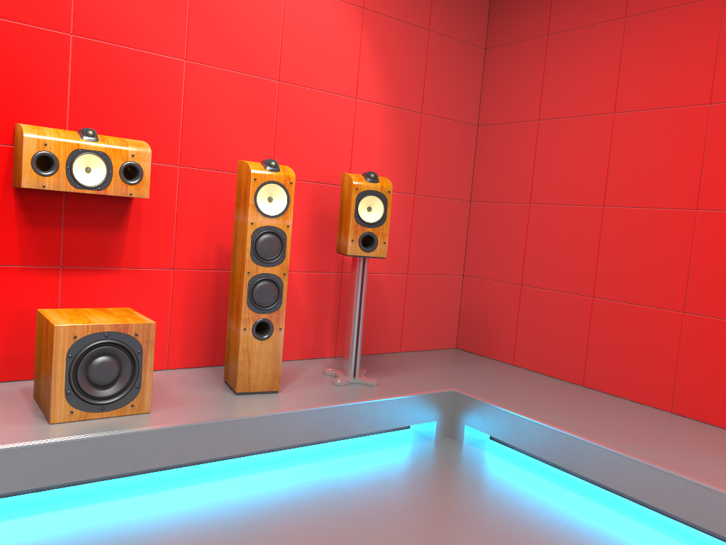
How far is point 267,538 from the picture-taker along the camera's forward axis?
2074mm

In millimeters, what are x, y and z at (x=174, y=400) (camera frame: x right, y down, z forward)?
(-792, 537, 2637)

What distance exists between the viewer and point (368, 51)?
359cm

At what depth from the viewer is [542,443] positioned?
2.75 metres

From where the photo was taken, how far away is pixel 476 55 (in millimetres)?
4096

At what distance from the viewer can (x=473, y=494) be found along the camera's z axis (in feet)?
8.38

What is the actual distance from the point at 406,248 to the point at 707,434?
1906mm

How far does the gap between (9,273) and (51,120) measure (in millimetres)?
674

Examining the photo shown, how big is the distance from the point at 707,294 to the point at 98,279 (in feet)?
9.31

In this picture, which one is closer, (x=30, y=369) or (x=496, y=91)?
(x=30, y=369)

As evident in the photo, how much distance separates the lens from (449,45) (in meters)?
3.94

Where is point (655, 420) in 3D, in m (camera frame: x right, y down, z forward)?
(1.37, 0.69, 2.95)

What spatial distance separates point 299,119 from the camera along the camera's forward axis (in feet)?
11.1

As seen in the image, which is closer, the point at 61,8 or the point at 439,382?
the point at 61,8

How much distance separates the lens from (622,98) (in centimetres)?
334

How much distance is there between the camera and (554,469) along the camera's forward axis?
114 inches

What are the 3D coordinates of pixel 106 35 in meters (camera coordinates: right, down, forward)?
(-1.13, -1.04, 2.77)

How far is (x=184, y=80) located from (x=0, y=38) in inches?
30.2

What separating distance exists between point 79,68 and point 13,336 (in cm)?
119

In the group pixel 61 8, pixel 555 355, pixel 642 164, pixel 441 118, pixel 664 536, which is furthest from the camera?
pixel 441 118

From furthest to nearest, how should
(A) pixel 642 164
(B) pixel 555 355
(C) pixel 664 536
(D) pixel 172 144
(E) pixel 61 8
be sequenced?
(B) pixel 555 355 → (A) pixel 642 164 → (D) pixel 172 144 → (E) pixel 61 8 → (C) pixel 664 536

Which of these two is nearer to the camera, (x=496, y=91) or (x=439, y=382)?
(x=439, y=382)

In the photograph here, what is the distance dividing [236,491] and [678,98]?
2741 millimetres
